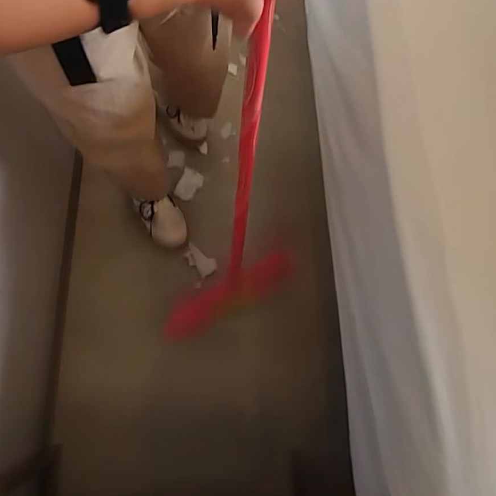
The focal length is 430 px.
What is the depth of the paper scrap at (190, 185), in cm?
113.7
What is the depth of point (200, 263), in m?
1.062
